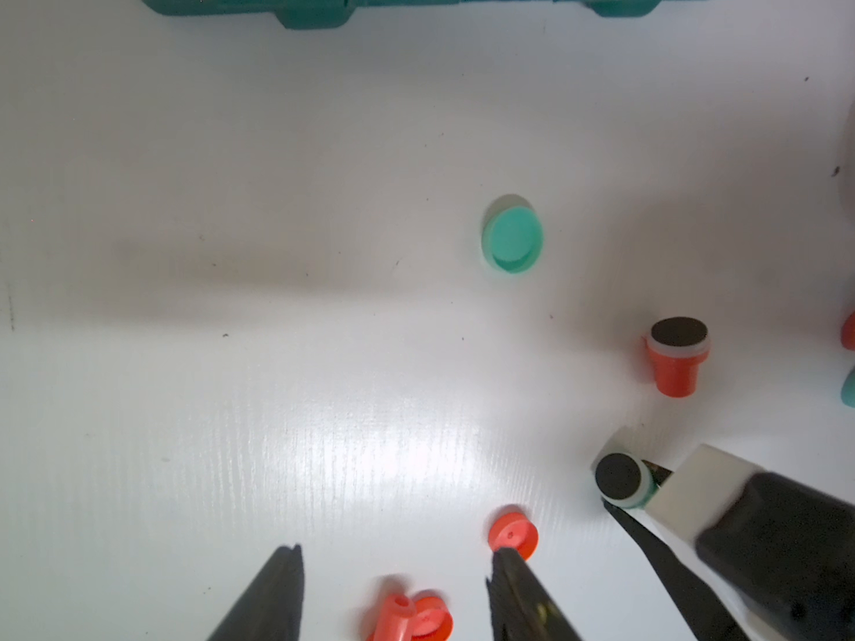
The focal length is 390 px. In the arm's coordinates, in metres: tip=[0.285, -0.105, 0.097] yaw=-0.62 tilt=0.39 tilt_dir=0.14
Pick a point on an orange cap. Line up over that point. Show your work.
Orange cap: at (513, 530)
Going straight down, the gripper lands at: (343, 428)
Gap right in the image ≈ 0.090 m
Gap up in the image ≈ -0.065 m
Image right, in the arm's axes = (cos(yaw), sin(yaw)) = (cos(-0.62), sin(-0.62)) = (0.814, -0.581)
Image up, in the arm's axes = (-sin(yaw), cos(yaw)) = (0.581, 0.814)
Move = gap right * image right + gap up * image up = 0.090 * (0.814, -0.581) + (-0.065) * (0.581, 0.814) = (0.035, -0.105) m
Goal = tip + move = (0.285, -0.105) + (0.035, -0.105) = (0.320, -0.210) m
Length of the move = sqrt(0.035^2 + (-0.105)^2) = 0.111 m
Lined up to begin with (within 0.02 m)? 0.111 >= 0.02, so no
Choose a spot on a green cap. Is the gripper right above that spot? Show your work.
Green cap: at (513, 233)
Going straight down, the gripper lands at: (343, 428)
Gap right in the image ≈ 0.077 m
Gap up in the image ≈ 0.080 m
Image right, in the arm's axes = (cos(yaw), sin(yaw)) = (cos(-0.62), sin(-0.62)) = (0.814, -0.581)
Image up, in the arm's axes = (-sin(yaw), cos(yaw)) = (0.581, 0.814)
Move = gap right * image right + gap up * image up = 0.077 * (0.814, -0.581) + 0.080 * (0.581, 0.814) = (0.109, 0.020) m
Goal = tip + move = (0.285, -0.105) + (0.109, 0.020) = (0.394, -0.085) m
Length of the move = sqrt(0.109^2 + 0.020^2) = 0.111 m
Lined up (within 0.02 m)? 0.111 >= 0.02, so no
